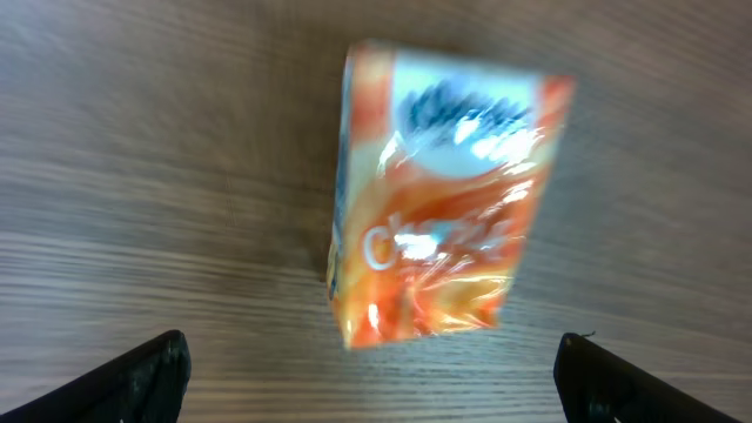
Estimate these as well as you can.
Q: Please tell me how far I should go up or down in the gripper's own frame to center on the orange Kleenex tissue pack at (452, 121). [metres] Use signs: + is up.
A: 0.05
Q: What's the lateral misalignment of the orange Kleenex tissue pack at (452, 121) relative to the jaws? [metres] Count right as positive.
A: 0.02
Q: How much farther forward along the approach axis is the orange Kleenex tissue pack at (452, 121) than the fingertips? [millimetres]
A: 13
